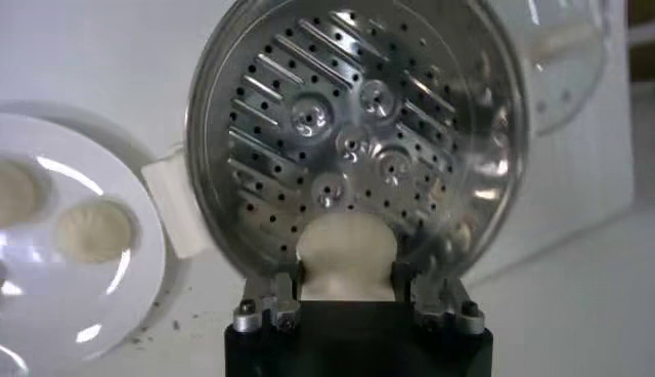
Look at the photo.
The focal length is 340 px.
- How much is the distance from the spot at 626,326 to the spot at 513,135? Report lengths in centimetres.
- 34.3 cm.
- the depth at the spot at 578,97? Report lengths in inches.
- 22.2 in.
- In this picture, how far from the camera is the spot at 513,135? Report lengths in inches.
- 12.3 in.
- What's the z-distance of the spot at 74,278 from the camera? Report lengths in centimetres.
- 42.4 cm.
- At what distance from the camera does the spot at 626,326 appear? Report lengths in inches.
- 17.3 in.
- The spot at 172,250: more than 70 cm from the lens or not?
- No.
